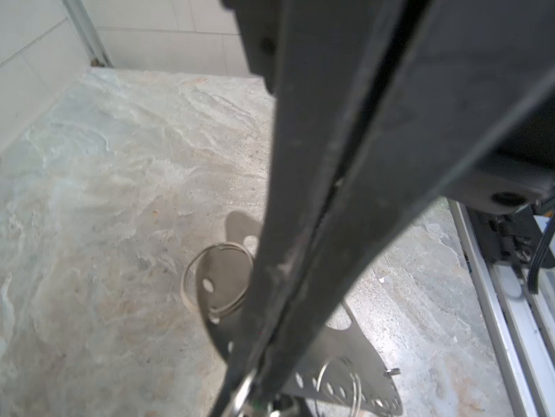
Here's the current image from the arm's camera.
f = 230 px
In camera coordinates, the point at [413, 316] has a depth of 25.6 cm.
Of the two, the point at [211, 397] and the point at [163, 178], the farther is the point at [163, 178].
Of the point at [114, 137] and the point at [163, 381], the one nearer the lens is the point at [163, 381].
The camera sees the point at [97, 140] at a depth of 39.3 cm.
The camera is separated from the point at [37, 78] by 44.1 cm.
